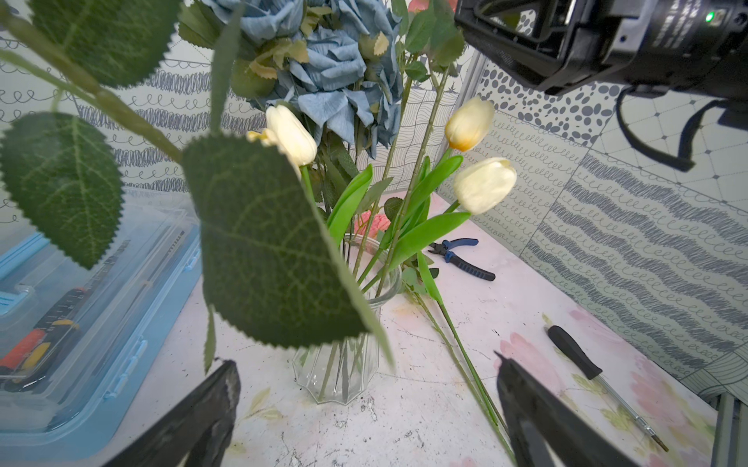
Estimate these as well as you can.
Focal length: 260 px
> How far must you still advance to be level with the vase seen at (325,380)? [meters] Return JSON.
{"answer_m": 0.128}
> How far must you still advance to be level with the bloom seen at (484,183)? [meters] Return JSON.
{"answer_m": 0.120}
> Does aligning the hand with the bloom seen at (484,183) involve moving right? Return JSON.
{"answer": true}
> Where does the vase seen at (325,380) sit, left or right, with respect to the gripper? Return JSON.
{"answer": "left"}
